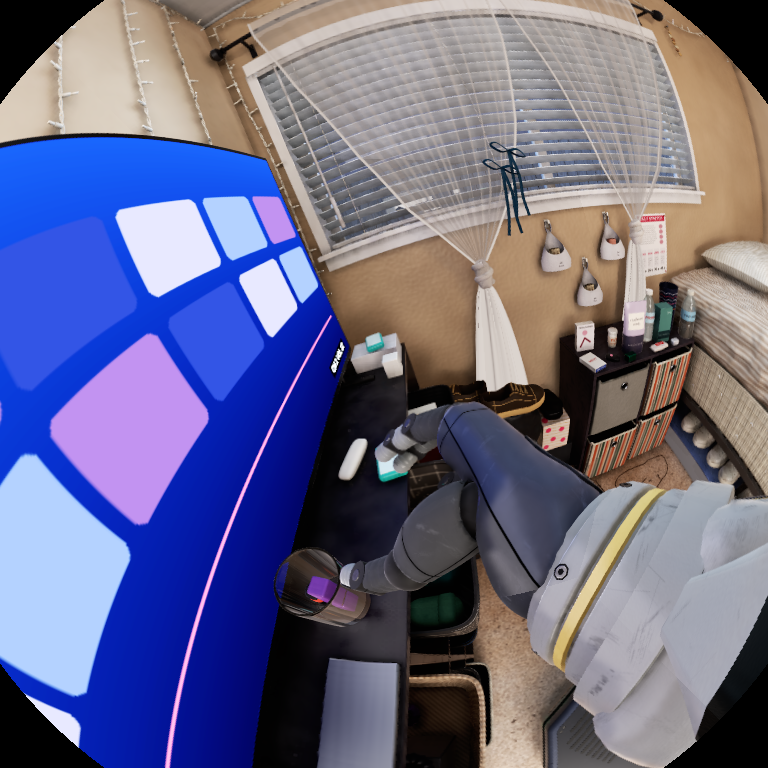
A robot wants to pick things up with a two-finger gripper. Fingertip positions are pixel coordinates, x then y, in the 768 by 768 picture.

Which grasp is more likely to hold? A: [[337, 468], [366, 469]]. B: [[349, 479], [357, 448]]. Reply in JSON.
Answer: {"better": "A", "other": "too_narrow"}

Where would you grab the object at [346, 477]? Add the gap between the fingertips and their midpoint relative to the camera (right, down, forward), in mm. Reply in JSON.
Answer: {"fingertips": [[337, 463], [371, 463]], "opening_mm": 68, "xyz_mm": [-51, 136, 474]}

